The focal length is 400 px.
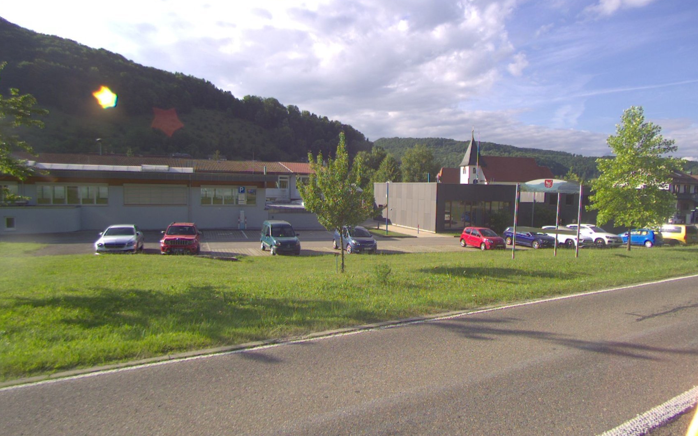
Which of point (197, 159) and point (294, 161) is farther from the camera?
point (294, 161)

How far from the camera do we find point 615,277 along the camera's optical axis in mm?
9499

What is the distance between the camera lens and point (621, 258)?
1573cm

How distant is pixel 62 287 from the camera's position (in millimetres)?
8774

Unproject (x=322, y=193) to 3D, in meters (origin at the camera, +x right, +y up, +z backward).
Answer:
(-0.81, 0.73, -12.34)

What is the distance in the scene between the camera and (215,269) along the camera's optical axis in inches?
530

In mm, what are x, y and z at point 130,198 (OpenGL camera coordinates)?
(-18210, 1581, -33412)

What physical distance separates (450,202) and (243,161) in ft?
102

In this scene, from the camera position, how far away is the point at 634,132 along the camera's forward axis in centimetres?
2290

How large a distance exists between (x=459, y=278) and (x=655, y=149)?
785 inches

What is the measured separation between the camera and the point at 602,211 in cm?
2373

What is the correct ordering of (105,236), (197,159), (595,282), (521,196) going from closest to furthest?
(595,282)
(105,236)
(521,196)
(197,159)

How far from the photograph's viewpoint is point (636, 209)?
73.6ft

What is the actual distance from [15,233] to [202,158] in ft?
103

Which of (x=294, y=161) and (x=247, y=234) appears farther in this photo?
(x=294, y=161)

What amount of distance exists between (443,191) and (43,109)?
36611 millimetres

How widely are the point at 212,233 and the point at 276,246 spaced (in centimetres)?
1179

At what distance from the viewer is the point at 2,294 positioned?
804 cm

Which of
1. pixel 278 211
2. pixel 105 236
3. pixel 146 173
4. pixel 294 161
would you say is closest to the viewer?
pixel 105 236

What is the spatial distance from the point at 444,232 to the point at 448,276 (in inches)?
1168

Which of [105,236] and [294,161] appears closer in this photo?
[105,236]

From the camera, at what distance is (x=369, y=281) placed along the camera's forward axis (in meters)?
10.0

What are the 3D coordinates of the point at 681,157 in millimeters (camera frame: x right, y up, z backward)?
(17505, 3088, -21608)
